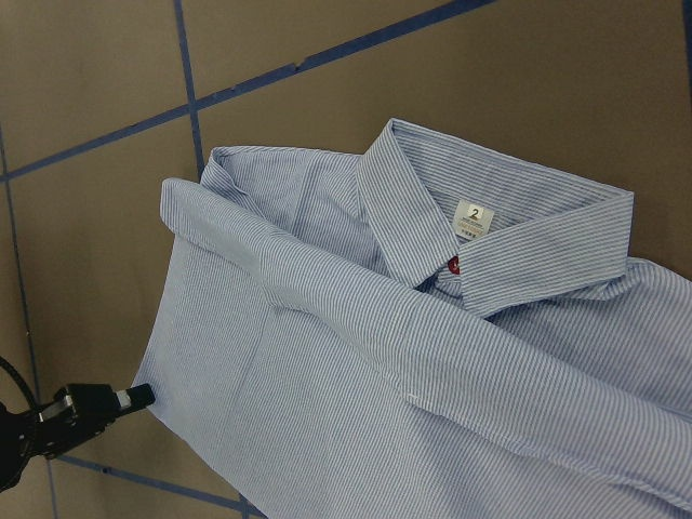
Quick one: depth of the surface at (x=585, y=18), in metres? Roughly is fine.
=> Around 0.29 metres.
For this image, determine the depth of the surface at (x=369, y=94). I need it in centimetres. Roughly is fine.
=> About 37 centimetres.
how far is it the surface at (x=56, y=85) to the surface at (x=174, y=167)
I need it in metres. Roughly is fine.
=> Estimated: 0.23 metres.
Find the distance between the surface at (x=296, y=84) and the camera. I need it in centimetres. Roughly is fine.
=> Its depth is about 41 centimetres.
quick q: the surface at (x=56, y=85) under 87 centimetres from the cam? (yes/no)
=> Yes.
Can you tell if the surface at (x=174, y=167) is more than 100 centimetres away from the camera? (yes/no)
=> No.
